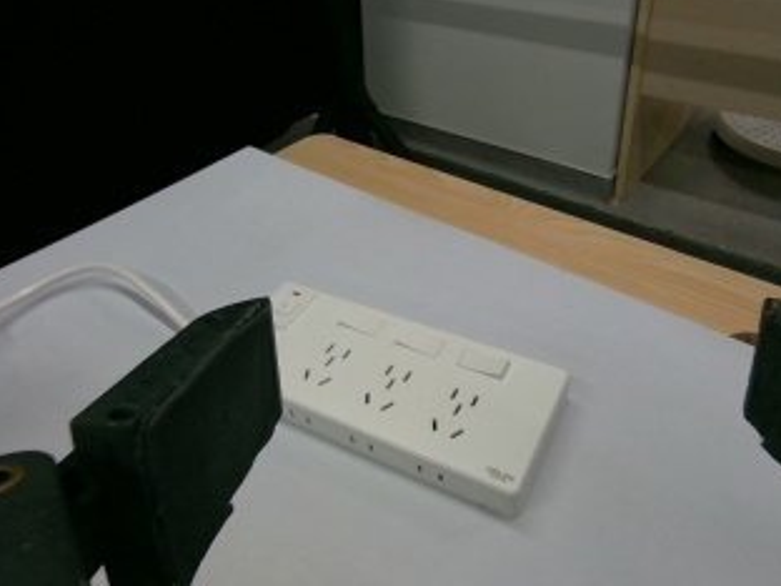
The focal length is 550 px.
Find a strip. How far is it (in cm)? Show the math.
Location: (416, 401)
Edges: (379, 462), (424, 326)
Size in the image = √((424 - 379)² + (462 - 326)²) = 143 px
Actual size ≈ 8.8 cm
Distance from the camera = focal length × actual size / size in the image = 550 × 8.8 / 143 = 33.8 cm
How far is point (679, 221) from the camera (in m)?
1.534
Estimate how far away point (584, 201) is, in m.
1.635
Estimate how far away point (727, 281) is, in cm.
43.7
